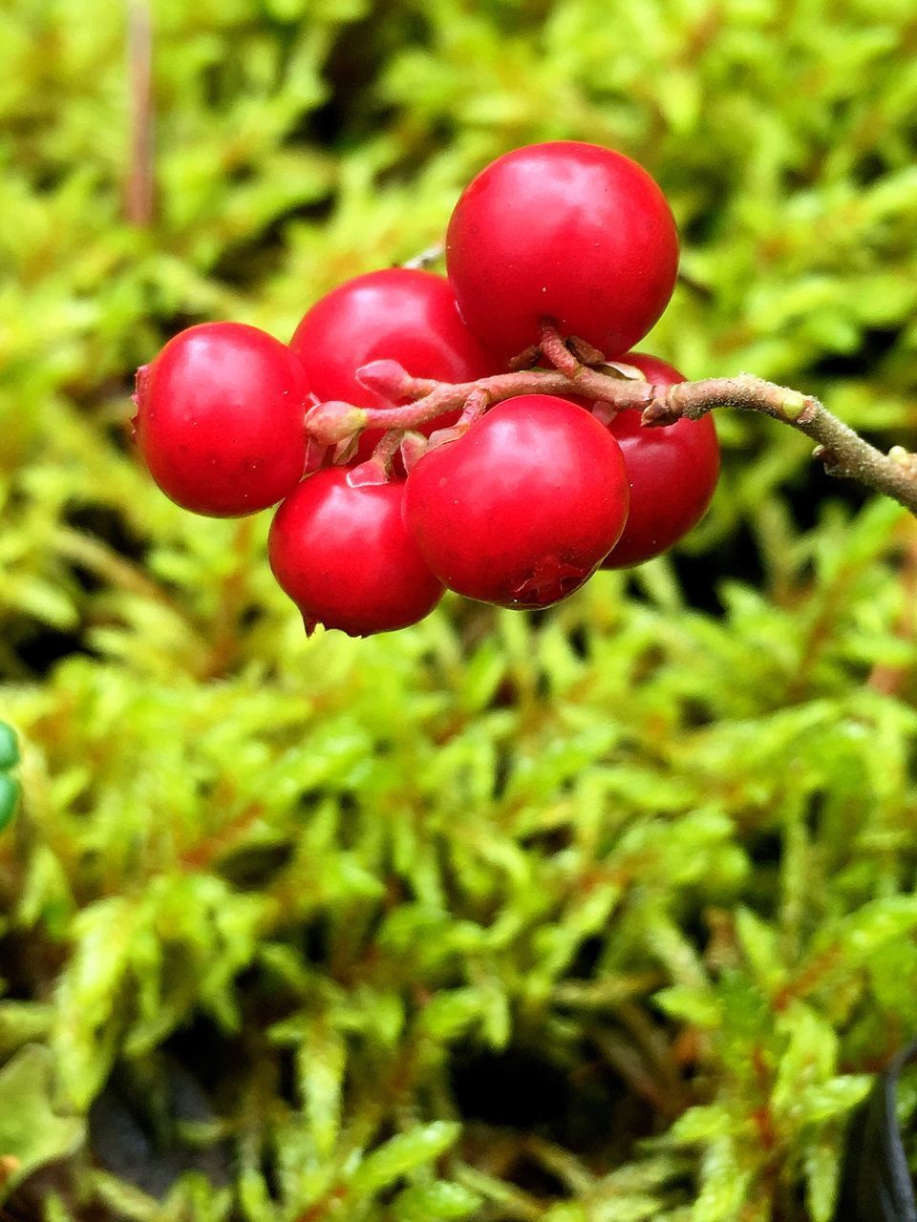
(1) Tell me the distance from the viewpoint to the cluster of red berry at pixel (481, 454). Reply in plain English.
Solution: The cluster of red berry at pixel (481, 454) has a depth from the camera of 2.5 in.
